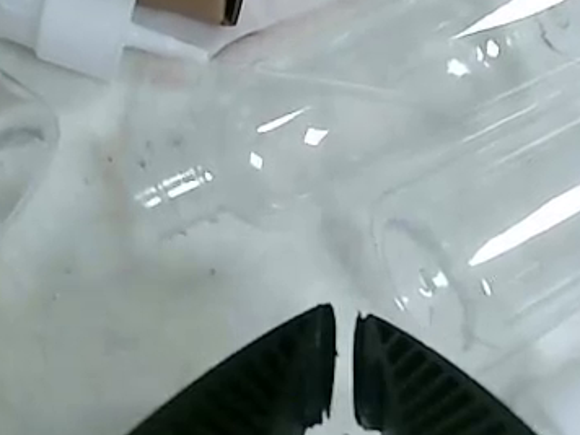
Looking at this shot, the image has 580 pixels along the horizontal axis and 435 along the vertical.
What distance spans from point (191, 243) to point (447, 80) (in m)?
0.083

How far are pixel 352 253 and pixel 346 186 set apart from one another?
17mm

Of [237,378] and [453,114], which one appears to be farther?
[453,114]

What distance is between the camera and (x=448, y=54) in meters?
0.201

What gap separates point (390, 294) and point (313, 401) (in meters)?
0.056

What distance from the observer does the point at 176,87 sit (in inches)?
7.17

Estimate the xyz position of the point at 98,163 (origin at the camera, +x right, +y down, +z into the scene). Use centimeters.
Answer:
(-4.2, -1.2, 17.3)

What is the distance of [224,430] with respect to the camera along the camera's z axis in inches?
4.08

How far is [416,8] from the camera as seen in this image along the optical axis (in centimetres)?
20.3

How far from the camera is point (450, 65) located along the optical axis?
0.200 m

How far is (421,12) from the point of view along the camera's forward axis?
0.203 m

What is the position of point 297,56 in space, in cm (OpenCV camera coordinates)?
(0.2, -4.1, 19.1)

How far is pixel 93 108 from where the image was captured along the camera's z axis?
177 mm

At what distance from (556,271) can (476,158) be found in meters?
0.037

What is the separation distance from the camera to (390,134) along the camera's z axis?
0.622 feet

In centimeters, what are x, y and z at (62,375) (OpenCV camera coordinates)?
(-4.6, 3.3, 15.8)

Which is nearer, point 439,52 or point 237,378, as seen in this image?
point 237,378

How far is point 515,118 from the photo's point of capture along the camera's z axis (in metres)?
0.200

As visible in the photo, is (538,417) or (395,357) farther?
(538,417)

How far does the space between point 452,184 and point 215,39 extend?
2.75 inches
